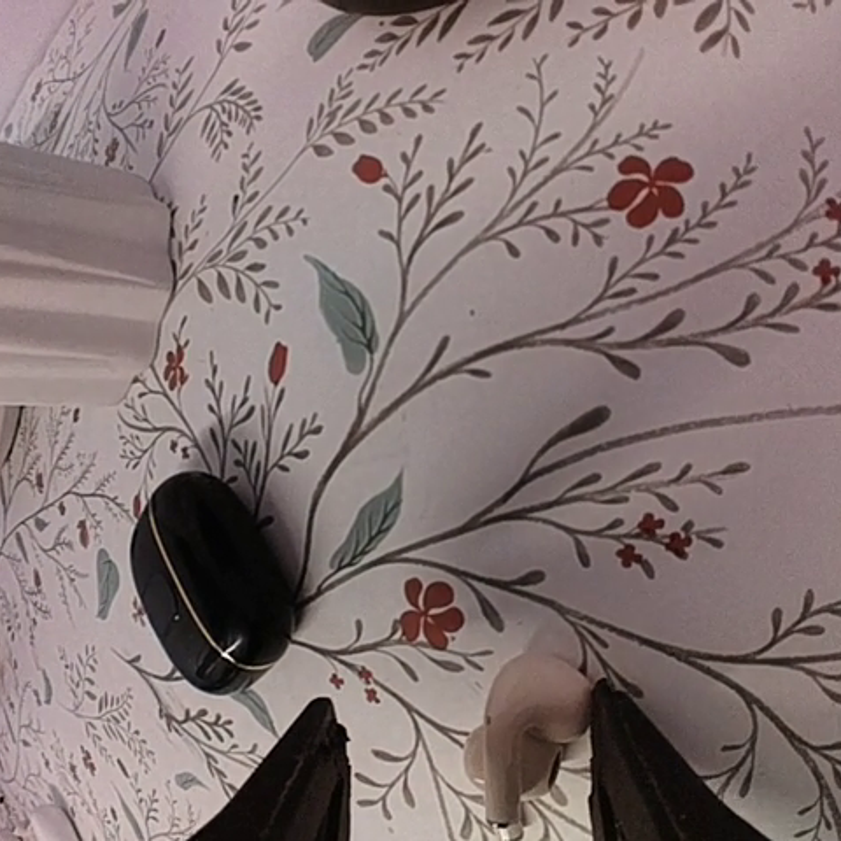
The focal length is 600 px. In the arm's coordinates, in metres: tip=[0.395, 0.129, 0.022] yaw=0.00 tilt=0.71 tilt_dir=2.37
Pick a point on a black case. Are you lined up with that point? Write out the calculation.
Black case: at (214, 591)
Going straight down, the gripper lands at: (474, 718)
Error right in the picture ≈ -0.061 m
Error up in the picture ≈ 0.016 m
Picture right, in the arm's axes = (cos(yaw), sin(yaw)) = (cos(0.00), sin(0.00)) = (1.000, 0.000)
Picture up, in the arm's axes = (-sin(yaw), cos(yaw)) = (0.000, 1.000)
Move = error right * picture right + error up * picture up = -0.061 * (1.000, 0.000) + 0.016 * (0.000, 1.000) = (-0.061, 0.016) m
New position = tip + move = (0.395, 0.129) + (-0.061, 0.016) = (0.334, 0.145) m
Length of the move = sqrt((-0.061)^2 + 0.016^2) = 0.063 m
Lined up (within 0.02 m)? 0.063 >= 0.02, so no
